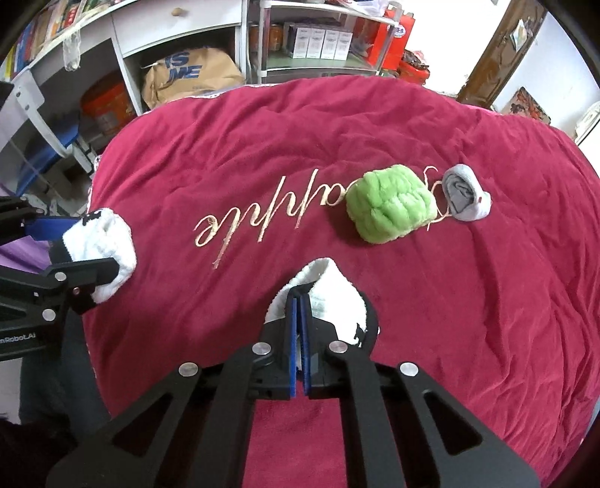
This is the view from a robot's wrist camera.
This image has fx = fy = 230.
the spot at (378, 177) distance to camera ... 16.9 cm
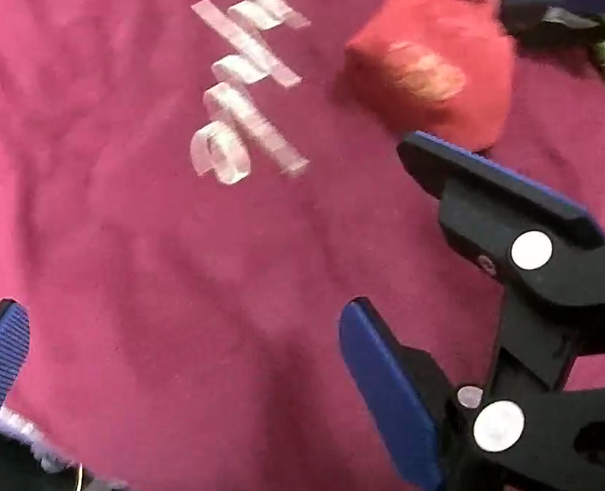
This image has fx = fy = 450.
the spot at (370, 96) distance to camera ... 19.5 cm
